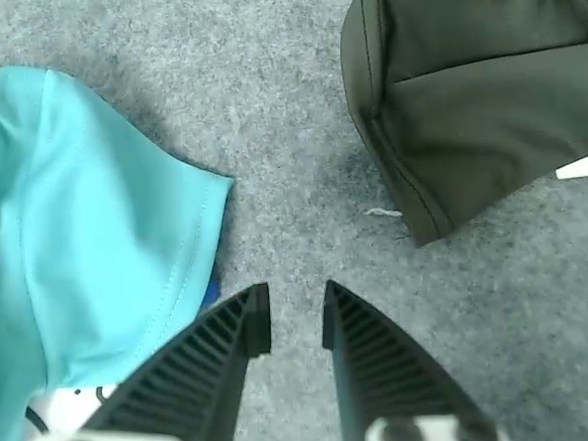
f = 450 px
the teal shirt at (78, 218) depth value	18.8 cm
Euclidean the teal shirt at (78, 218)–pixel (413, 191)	14.3 cm
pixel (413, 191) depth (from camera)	20.3 cm
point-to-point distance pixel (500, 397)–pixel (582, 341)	4.1 cm
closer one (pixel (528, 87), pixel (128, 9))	pixel (528, 87)
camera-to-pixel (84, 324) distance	19.2 cm
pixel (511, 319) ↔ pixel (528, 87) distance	9.9 cm
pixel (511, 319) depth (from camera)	19.7 cm
